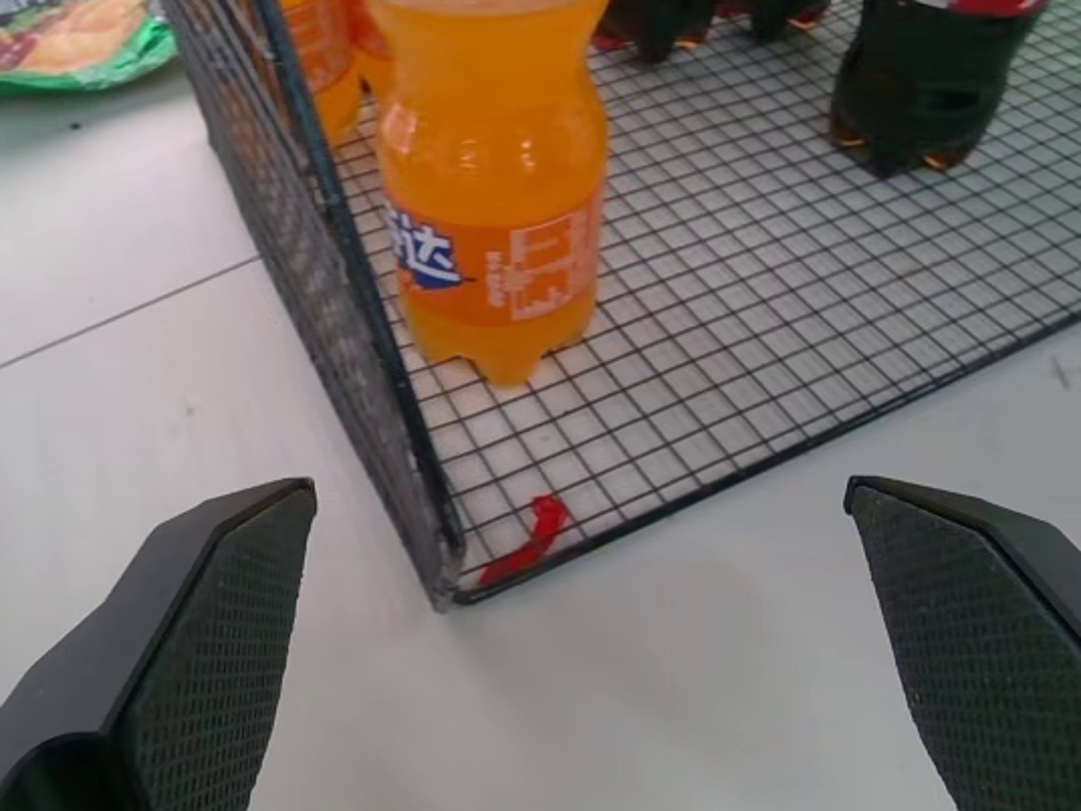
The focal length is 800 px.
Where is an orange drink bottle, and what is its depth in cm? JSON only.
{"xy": [489, 162], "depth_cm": 18.9}
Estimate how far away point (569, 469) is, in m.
0.231
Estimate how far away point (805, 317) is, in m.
0.263
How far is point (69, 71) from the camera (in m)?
0.350
